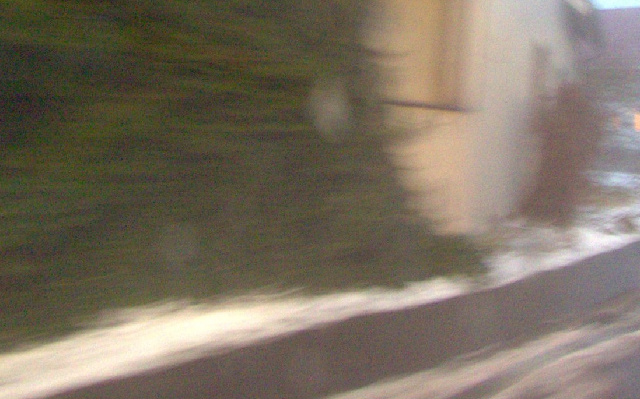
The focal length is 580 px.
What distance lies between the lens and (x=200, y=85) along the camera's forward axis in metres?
4.45

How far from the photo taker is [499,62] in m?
6.69

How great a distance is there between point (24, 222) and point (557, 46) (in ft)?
33.0

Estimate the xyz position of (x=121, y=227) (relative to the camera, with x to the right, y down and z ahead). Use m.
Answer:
(-1.41, 0.18, 4.29)

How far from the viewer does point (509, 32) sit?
7095 mm

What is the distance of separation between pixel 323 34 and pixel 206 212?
1.82m

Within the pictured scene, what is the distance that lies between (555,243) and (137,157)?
5219 mm

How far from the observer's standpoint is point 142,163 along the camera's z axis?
419 cm

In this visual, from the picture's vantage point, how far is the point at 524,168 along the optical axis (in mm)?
8728

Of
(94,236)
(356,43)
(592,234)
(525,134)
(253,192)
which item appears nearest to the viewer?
(94,236)

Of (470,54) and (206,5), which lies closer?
(206,5)

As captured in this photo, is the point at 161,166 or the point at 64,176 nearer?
the point at 64,176

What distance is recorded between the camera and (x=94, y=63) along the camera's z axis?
410 cm

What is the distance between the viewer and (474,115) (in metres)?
6.04

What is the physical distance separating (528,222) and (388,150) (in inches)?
130

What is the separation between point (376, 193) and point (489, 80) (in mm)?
2166

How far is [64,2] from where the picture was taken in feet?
13.7

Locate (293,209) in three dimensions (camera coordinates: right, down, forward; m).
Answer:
(-0.22, 0.08, 4.99)

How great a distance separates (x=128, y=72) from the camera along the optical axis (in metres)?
4.28

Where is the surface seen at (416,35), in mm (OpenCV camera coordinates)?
(1020, -1675, 5970)

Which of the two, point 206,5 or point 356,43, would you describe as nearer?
point 206,5

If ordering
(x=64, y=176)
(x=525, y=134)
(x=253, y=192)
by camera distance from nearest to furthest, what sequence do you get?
(x=64, y=176)
(x=253, y=192)
(x=525, y=134)

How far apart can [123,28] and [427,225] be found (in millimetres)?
3302
